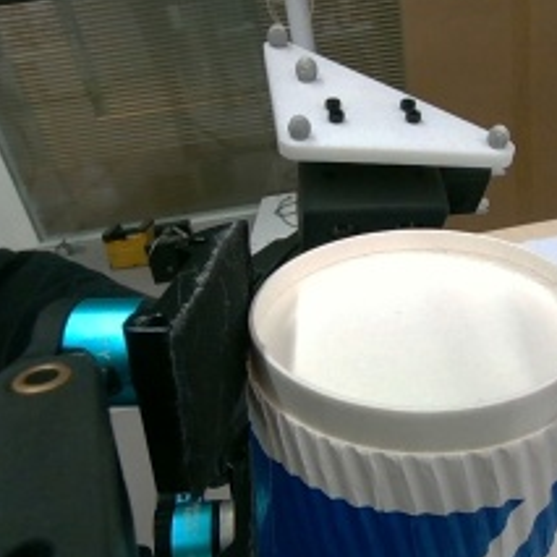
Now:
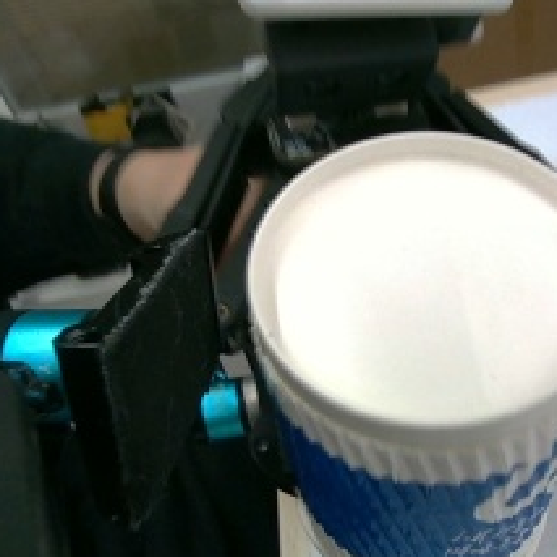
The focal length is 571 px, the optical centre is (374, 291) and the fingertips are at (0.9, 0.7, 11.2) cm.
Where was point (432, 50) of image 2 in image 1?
[443, 203]
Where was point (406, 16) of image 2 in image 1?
[421, 165]
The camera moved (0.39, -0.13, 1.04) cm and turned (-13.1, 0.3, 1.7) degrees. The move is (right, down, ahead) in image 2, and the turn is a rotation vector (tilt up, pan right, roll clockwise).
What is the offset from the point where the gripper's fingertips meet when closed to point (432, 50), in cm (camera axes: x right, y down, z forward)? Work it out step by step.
Same point in image 1: (443, 203)
Lens distortion: small, but the parallax is too slight for a reliable depth
Depth ≈ 13.8 cm
Right of the camera = (x - centre x) × depth / focal length = (432 - 374) × 13.8 / 571 = 1.4 cm
Down from the camera = (y - centre y) × depth / focal length = (50 - 291) × 13.8 / 571 = -5.8 cm
From the fingertips = (right, down, depth) - fingertips = (1.4, -5.8, 13.8) - (0.9, 0.7, 11.2) = (0.5, -6.5, 2.6) cm
Between the fingers? no
